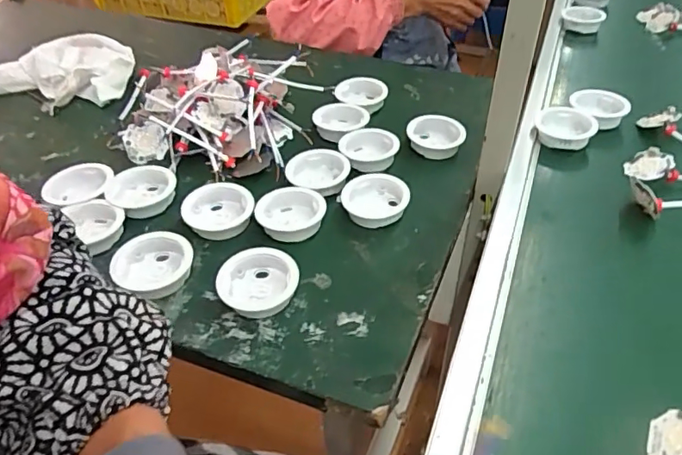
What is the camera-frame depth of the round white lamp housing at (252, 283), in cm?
48.6
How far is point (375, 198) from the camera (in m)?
0.563
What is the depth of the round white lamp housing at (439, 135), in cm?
66.8
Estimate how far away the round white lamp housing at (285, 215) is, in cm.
55.6
